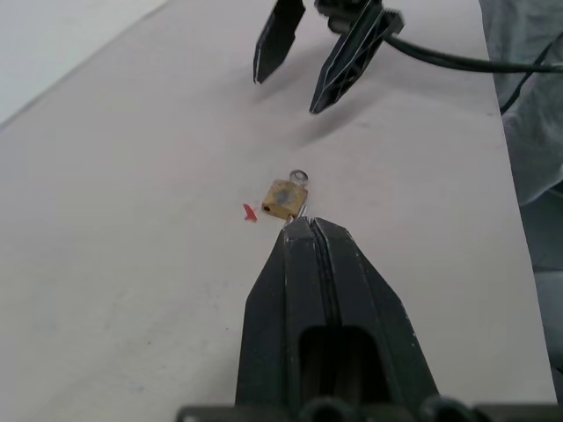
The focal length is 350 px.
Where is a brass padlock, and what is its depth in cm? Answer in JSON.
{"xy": [286, 197], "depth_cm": 20.5}
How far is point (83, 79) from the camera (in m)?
0.300
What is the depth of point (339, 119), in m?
0.264
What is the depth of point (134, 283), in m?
0.178
